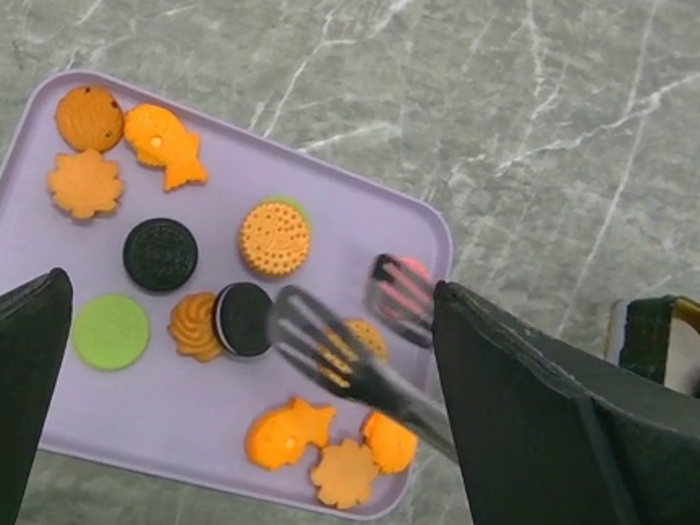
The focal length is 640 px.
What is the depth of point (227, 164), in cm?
42.6
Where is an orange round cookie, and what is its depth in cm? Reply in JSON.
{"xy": [274, 229], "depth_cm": 41.3}
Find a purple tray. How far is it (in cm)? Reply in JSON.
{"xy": [127, 418], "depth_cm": 37.4}
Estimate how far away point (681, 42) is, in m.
0.63
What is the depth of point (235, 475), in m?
0.39
